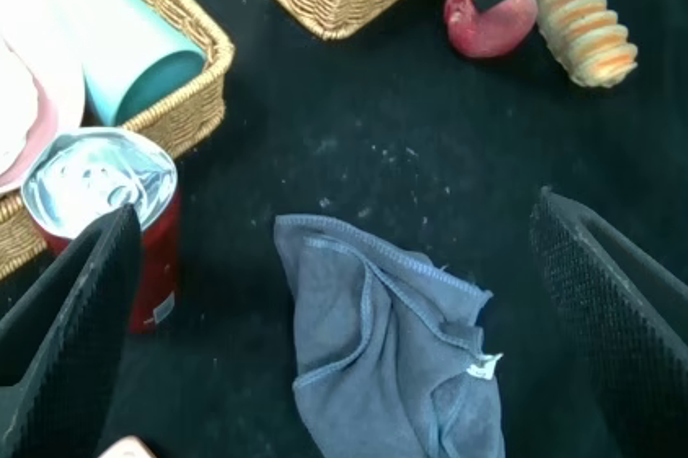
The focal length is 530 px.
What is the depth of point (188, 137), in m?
0.367
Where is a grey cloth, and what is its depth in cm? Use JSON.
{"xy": [395, 388], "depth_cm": 30.8}
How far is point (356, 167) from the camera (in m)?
0.400
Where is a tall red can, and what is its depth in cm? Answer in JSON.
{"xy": [101, 170], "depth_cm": 20.7}
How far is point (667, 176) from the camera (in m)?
0.455
